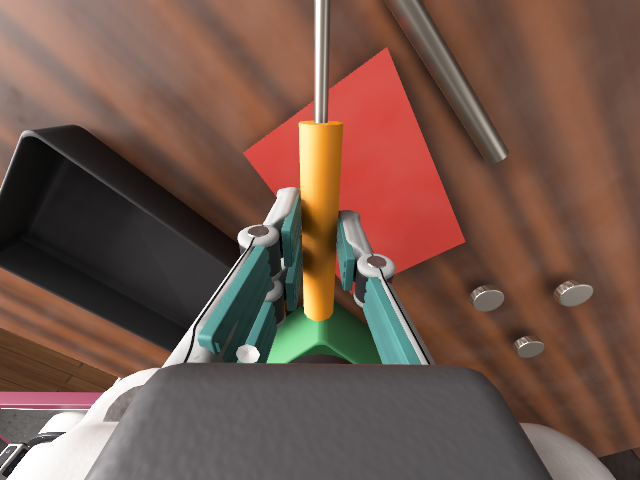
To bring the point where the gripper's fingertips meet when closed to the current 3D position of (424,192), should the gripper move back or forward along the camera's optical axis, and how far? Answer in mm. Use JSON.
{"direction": "forward", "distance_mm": 57}

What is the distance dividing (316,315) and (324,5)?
0.149 meters

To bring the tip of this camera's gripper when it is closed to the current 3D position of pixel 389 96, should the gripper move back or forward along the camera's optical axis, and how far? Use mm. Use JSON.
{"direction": "forward", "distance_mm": 25}

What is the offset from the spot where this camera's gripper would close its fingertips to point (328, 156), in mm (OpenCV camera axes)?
(4, -36, -23)

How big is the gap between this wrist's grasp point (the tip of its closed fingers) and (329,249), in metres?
0.008

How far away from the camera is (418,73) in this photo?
160 mm

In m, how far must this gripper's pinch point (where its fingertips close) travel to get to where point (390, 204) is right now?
0.088

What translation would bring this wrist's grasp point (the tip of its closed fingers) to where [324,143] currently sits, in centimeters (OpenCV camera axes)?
(0.2, -4.1, -2.6)

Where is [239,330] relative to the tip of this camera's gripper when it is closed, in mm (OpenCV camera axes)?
(-21, 24, -67)

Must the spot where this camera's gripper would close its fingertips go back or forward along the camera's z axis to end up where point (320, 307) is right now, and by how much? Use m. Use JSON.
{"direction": "forward", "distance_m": 0.023}

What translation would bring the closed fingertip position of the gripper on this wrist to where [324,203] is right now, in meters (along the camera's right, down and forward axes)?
(0.002, -0.017, -0.012)

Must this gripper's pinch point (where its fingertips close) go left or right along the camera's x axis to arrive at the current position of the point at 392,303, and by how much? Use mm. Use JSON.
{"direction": "right", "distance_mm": 24}

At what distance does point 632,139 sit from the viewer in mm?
180

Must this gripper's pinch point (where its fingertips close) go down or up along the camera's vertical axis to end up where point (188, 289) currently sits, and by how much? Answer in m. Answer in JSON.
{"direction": "down", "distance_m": 0.049}

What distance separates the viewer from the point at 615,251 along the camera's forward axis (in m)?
0.228

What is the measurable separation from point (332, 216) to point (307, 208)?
0.043ft

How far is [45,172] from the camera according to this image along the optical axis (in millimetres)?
184

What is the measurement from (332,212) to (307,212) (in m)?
0.012

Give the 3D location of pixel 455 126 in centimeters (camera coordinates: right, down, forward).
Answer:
(9.5, -7.9, 17.6)

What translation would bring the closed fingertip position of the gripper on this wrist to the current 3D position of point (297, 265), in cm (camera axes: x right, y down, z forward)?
(-1.1, 1.3, -1.0)
